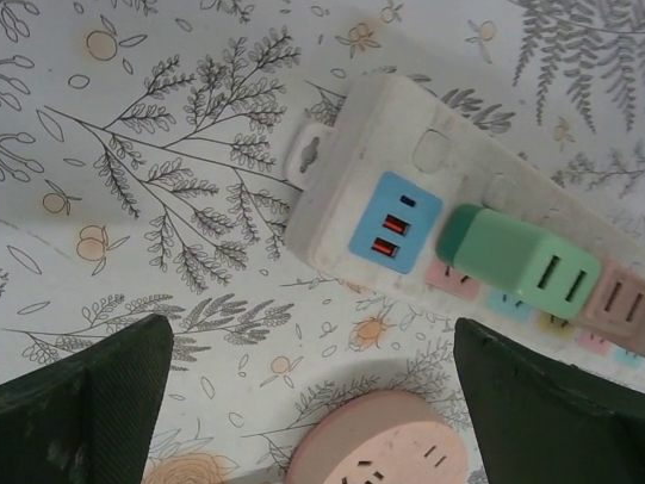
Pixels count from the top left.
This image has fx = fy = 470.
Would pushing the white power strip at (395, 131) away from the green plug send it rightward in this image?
no
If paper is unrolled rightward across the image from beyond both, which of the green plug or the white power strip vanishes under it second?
the green plug
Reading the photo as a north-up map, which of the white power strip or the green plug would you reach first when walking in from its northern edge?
the white power strip
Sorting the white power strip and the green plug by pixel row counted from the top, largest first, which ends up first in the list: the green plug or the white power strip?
the green plug
